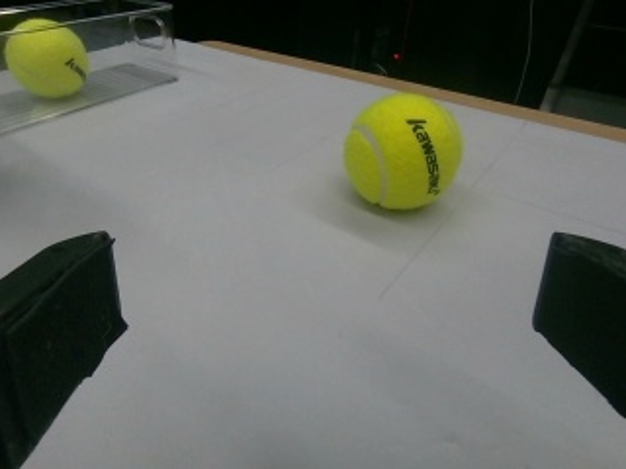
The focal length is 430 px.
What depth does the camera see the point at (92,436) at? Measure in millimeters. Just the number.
140
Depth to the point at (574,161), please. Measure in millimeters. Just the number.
335
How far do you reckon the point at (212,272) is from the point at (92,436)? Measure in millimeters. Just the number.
89
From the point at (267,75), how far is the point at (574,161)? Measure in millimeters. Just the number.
318
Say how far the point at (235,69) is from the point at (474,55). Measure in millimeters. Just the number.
1368
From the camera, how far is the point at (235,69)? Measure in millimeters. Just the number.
495
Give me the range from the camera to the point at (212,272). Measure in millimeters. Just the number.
210
